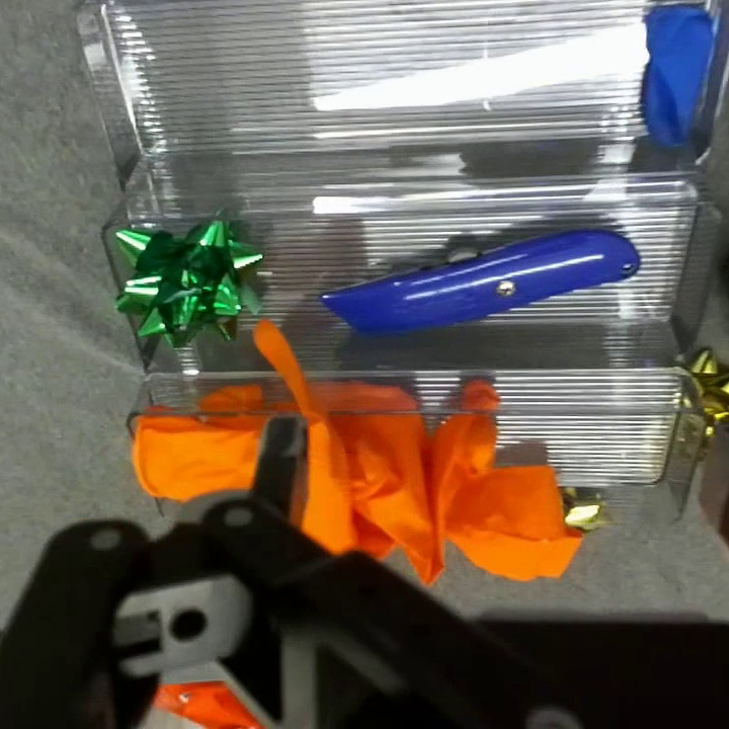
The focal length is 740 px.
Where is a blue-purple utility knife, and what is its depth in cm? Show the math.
Position in the image: (543, 266)
Edges: (345, 320), (633, 245)
Span in the image = sqrt((633 - 345)^2 + (320 - 245)^2) = 298 px
True span: about 12.9 cm
Depth = focal length * true span / span in the image = 740 * 12.9 / 298 = 32.0 cm
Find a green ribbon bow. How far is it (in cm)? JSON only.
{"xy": [183, 290], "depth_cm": 32.6}
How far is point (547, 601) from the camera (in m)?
0.565
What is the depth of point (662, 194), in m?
0.320
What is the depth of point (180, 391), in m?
0.349
